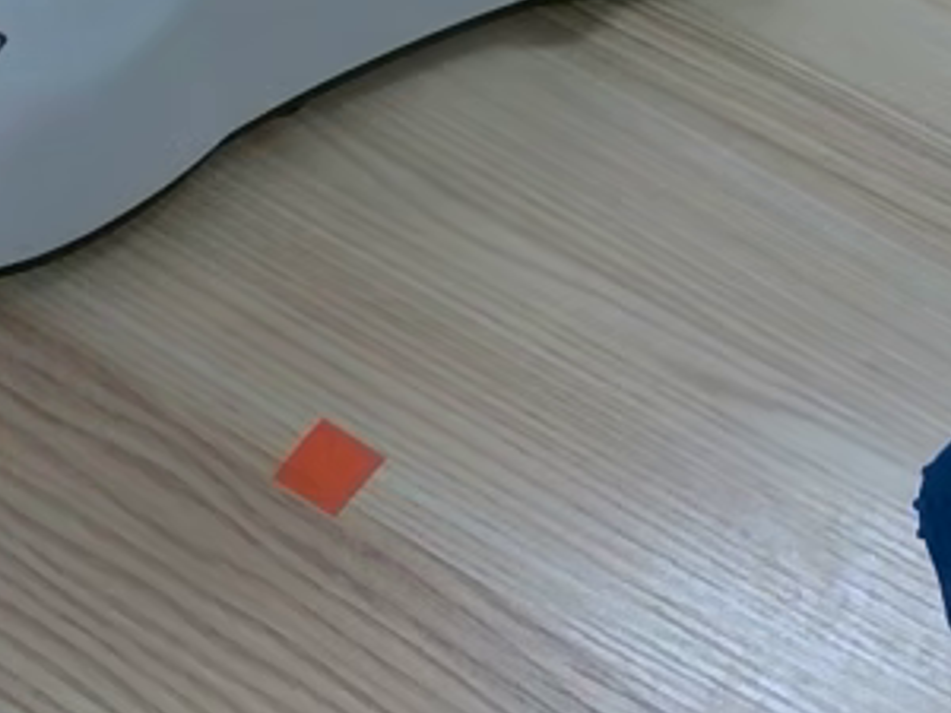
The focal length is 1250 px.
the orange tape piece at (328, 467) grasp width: 1.9 cm.
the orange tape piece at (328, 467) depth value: 29.9 cm.
